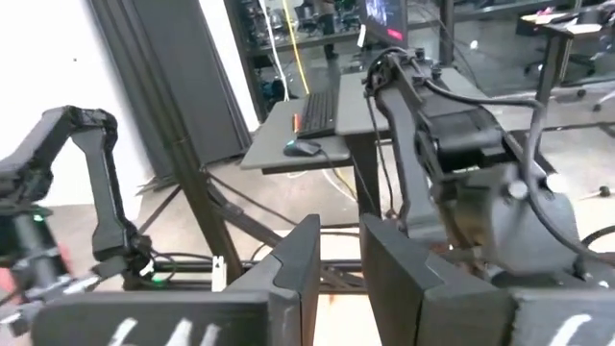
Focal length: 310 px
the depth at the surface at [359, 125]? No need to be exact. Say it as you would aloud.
Nine hundred twenty-nine millimetres
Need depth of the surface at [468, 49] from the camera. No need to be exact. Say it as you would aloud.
Three thousand four hundred thirty-eight millimetres
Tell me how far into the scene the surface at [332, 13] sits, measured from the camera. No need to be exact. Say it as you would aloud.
Three thousand one hundred fifty-nine millimetres
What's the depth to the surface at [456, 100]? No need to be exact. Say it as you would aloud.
Three hundred forty-nine millimetres
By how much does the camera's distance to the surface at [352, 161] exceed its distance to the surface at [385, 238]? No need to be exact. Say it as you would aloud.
Eight hundred ninety-three millimetres
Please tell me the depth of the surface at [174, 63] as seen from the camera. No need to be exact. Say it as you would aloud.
Two thousand six hundred ninety-one millimetres
